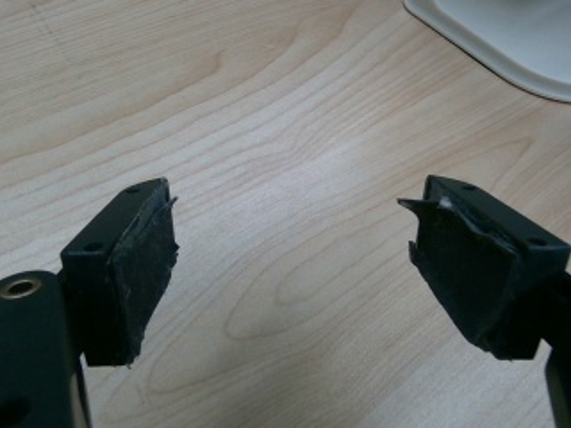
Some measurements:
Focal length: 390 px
Of pixel <386, 202> and pixel <327, 411>, which is a longer way from the camera?
pixel <386, 202>
Not the pixel distance, the real one: how far is pixel <327, 411> from pixel <297, 402>?
1.0 cm
Can you tell how far pixel <252, 175> is from the camera?
16.9 cm
Determine the distance from pixel <557, 362> to pixel <343, 241>.
9.4 cm
Let me check the distance from pixel <252, 175> to pixel <107, 409>.
10.2 cm
Given pixel <297, 402> and pixel <557, 362>, return the one farther from the camera.
pixel <297, 402>
Depth reading at pixel <107, 409>?
11.9 cm
